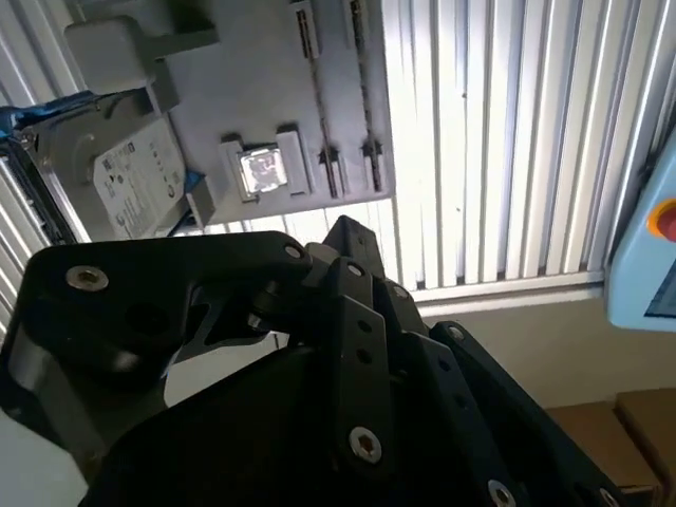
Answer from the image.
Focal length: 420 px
Which one is closer up, the point at x=132, y=179 or the surface at x=567, y=107?
=> point at x=132, y=179
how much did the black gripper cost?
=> can't tell from the photo
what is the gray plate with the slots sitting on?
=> it's on the ribbed silver metal surface.
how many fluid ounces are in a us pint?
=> there are 16 fluid ounces in a us pint.
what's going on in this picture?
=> a black robot gripper is held over a ribbed metal surface with a gray fixture on it, with part of a light blue device and some brown boxes off to the right.
Determine whether the surface at x=502, y=90 is positioned at a distance of less than 180 millimetres from the camera. Answer yes or no.
=> no
